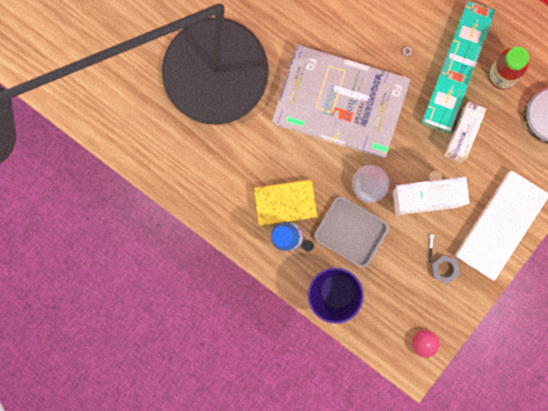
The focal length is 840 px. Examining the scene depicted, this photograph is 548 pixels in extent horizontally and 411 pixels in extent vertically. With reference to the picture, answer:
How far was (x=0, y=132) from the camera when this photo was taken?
3.419 feet

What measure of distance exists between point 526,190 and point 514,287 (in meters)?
0.930

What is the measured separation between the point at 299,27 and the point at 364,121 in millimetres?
189

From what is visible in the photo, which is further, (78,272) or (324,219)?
(78,272)

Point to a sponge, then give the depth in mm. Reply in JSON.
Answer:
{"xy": [285, 202], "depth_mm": 1294}

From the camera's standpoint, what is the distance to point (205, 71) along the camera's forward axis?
132.7 cm

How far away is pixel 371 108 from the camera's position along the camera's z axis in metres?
1.281

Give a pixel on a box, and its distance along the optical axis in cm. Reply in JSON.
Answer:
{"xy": [431, 196], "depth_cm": 113.8}

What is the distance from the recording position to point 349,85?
4.219 ft

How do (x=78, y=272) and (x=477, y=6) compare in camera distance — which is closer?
(x=477, y=6)

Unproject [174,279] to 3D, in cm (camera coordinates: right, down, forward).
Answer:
(-26.1, 19.3, 221.4)

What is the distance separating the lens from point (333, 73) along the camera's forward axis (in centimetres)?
128.9

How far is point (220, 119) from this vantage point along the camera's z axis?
1.322 m

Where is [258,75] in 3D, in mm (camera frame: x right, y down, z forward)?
(-25, -204, 1318)

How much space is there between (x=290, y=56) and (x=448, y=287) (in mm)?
439

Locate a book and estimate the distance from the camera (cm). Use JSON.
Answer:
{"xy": [341, 101], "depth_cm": 128.6}

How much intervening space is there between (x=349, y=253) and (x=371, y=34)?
1.135 feet

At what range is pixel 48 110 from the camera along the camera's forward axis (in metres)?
1.371

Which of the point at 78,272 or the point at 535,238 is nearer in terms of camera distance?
the point at 535,238

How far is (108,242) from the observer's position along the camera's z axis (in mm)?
2237
